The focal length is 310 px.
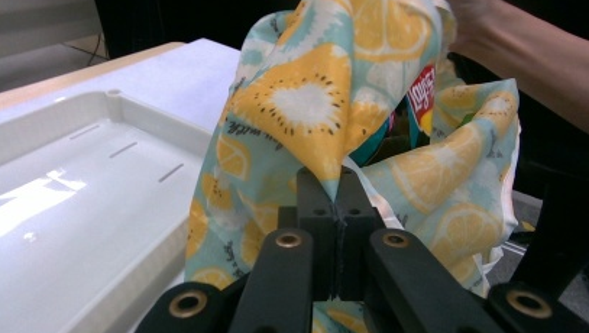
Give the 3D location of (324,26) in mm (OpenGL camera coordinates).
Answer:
(12, 54, -122)

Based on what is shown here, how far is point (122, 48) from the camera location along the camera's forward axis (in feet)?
4.319

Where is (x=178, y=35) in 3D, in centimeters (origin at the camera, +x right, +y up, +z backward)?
(-53.0, 60.0, -142.7)

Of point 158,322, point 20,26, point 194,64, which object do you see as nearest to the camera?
point 158,322

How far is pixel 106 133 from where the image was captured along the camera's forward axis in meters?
0.346

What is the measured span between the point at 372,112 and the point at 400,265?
74 mm

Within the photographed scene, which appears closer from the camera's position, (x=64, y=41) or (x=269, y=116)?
(x=269, y=116)

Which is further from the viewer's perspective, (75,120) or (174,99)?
(174,99)

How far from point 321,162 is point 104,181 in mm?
274

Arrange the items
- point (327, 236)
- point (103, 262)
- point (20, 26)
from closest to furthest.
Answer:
1. point (327, 236)
2. point (103, 262)
3. point (20, 26)

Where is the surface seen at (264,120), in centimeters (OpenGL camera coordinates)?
(-1.1, 1.6, -11.0)

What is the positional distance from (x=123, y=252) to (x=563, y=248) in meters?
0.530

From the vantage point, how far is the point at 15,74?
154.1 cm

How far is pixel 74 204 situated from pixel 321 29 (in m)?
0.264

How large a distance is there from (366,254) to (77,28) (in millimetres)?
1918

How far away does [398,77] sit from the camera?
13.4 cm

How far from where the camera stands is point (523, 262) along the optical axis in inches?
18.41

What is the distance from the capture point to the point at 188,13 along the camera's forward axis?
136.5cm

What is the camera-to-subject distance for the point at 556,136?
441mm

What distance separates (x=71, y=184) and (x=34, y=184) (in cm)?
3.0

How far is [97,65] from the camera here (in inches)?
19.91

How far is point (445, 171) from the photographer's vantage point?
129mm

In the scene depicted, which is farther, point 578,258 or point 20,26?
point 20,26
